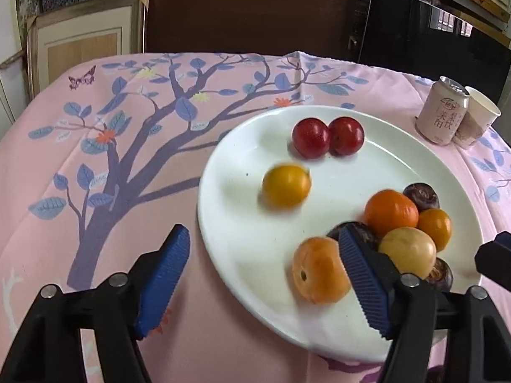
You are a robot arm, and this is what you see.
**How wide is the yellow fruit located at column 287, row 183 from the gripper's point of view (cm)?**
around 3.8 cm

**Guess how far the white plate is from the lens. (Unit: cm)**
around 18.4 cm

**Where along the depth axis is the large orange located at column 389, row 210, counting from the camera (cm)?**
around 17.4 cm

**I want to know how far the yellow fruit located at column 287, row 183 is from the camera. (Unit: cm)**
around 19.3 cm

